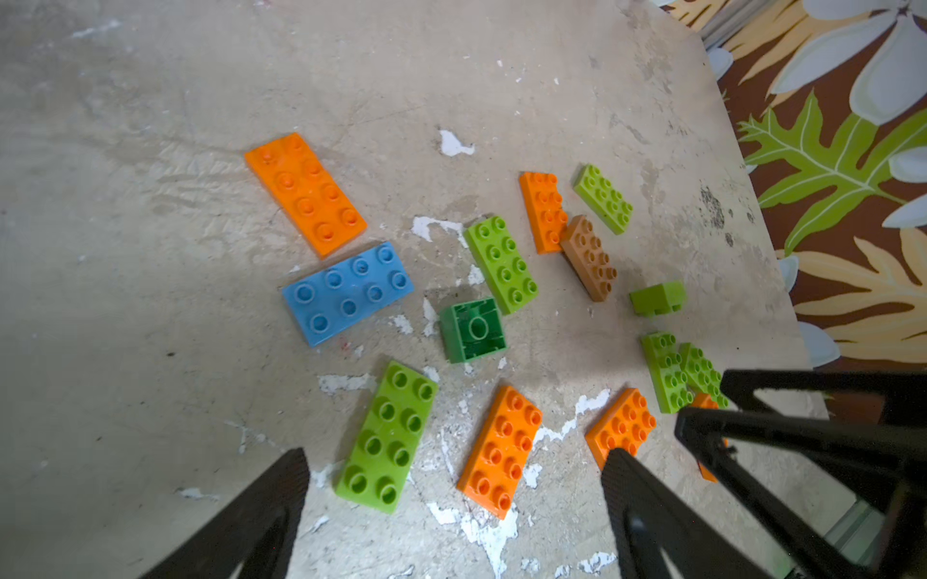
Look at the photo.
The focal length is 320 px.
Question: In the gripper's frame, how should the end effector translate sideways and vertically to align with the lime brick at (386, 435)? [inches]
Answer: 1.5 left / 2.0 down

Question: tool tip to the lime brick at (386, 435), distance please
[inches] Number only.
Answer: 3.3

